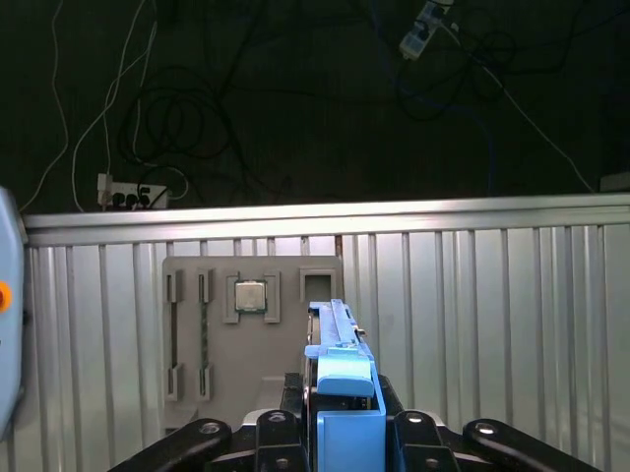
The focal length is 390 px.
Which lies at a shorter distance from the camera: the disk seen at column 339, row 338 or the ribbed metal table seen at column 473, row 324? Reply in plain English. I'd say the disk.
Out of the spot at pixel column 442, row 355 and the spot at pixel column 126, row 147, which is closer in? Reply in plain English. The spot at pixel column 442, row 355.
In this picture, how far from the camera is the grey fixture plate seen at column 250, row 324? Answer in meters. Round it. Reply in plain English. 0.5 m from the camera.
